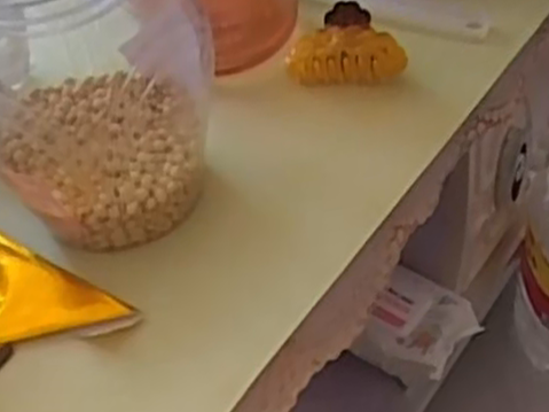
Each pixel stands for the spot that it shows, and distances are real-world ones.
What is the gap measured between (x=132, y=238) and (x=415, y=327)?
15.72 inches

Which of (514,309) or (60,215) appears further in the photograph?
(514,309)

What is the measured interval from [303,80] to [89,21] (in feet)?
0.570

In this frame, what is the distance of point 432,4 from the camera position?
669mm

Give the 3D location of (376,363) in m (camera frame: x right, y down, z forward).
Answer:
(0.100, 0.154, 0.837)

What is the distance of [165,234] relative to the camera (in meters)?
0.538

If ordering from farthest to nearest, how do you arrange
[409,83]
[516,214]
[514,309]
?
[514,309] → [516,214] → [409,83]

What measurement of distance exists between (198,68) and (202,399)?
187 mm

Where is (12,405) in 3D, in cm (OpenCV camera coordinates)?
(-13.8, 10.5, 46.1)

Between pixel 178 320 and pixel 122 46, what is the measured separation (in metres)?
0.173

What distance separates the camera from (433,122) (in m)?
0.580

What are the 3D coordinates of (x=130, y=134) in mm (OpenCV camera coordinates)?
(-88, -43, 530)

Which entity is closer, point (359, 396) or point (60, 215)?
point (60, 215)

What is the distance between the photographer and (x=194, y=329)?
0.491 m

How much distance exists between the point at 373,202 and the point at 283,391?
129 millimetres

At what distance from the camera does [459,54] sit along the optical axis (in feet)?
2.048

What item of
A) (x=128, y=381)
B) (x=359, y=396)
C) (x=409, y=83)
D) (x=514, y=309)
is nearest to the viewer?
(x=128, y=381)

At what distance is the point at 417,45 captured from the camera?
61.8 centimetres

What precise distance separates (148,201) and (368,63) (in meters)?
0.196

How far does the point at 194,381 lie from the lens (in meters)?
0.466

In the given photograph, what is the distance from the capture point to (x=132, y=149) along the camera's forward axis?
0.530m

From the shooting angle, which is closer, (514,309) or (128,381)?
(128,381)

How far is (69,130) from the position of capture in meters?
0.520
